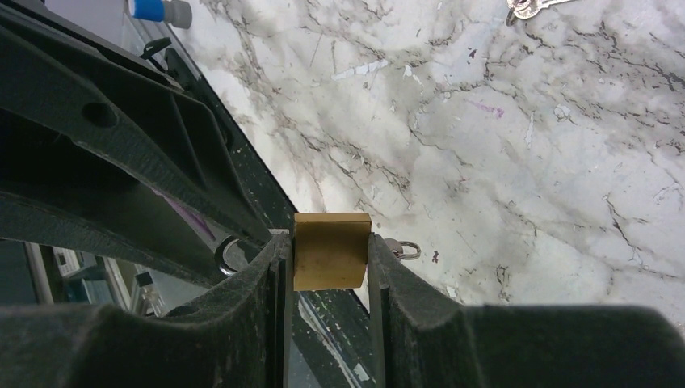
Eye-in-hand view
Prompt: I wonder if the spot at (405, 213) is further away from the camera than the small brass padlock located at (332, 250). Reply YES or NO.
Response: YES.

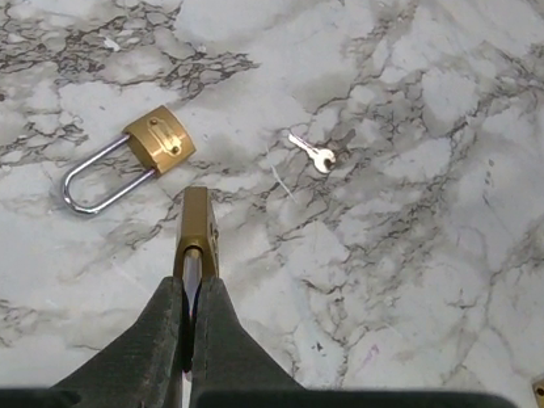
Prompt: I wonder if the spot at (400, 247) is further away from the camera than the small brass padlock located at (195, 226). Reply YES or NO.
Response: YES.

